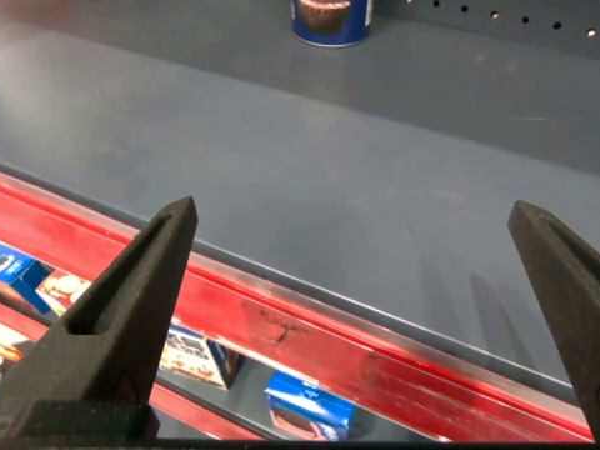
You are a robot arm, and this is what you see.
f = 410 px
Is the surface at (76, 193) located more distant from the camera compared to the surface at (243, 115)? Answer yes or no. No.
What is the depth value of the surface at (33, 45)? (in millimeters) 301 millimeters.
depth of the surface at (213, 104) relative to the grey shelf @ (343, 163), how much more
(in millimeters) 36 millimeters.
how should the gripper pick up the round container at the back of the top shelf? Center the jaws around its sides and close gently so it doesn't dent or tip.
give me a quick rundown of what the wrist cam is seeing The camera looks down at a mostly empty grey shelf between two dark gripper fingers. A red strip runs along the shelf's front edge, and one container is partly visible at the back. Several printed boxes sit on a lower level.
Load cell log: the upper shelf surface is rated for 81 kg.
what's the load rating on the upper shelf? 81 kg
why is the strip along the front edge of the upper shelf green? It isn't green, the strip is red.
